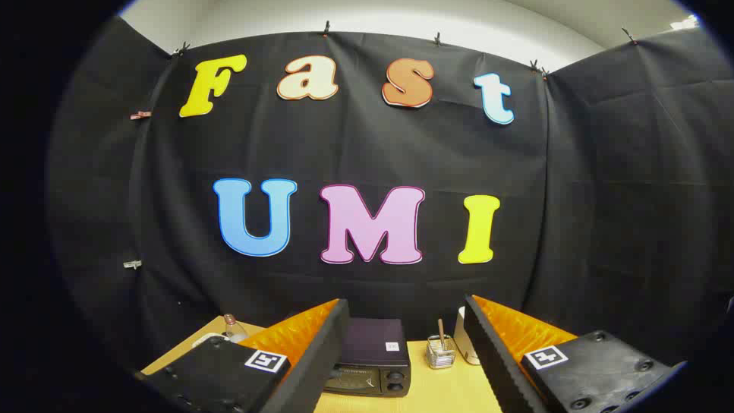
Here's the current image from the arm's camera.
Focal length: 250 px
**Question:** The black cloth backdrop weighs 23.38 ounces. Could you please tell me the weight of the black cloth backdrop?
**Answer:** 23.38 ounces

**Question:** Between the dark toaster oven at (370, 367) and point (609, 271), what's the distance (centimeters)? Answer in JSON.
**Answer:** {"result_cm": 96.4}

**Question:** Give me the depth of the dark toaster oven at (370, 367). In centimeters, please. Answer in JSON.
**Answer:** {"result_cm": 40.9}

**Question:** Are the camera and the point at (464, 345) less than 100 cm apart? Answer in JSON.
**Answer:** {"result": true}

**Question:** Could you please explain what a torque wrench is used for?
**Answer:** It is used to tighten bolts or nuts to a specific torque.

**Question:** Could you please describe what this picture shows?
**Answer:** A wide-angle view from between two gripper fingers shows a dark appliance and a few small items on a wooden table, in front of a black cloth with colourful letters spelling "Fast UMI".

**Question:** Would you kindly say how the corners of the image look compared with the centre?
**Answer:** Much darker, with heavy vignetting

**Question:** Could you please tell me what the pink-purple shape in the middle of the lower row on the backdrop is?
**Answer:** The letter M

